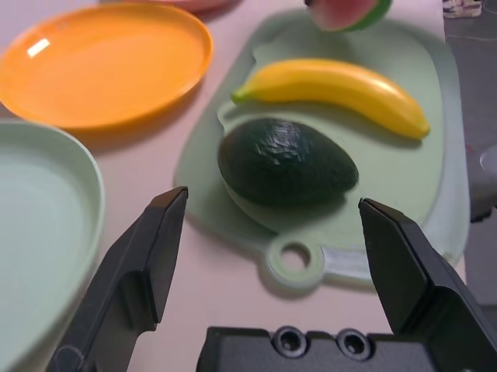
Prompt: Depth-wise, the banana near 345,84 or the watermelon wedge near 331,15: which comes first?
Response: The banana.

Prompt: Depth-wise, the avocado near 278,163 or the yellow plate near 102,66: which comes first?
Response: The avocado.

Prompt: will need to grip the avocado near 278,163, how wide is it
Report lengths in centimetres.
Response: 5.3 centimetres.

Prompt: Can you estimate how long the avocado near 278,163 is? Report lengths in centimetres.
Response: 8.6 centimetres.

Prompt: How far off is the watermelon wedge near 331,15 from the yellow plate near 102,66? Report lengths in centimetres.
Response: 24.0 centimetres.

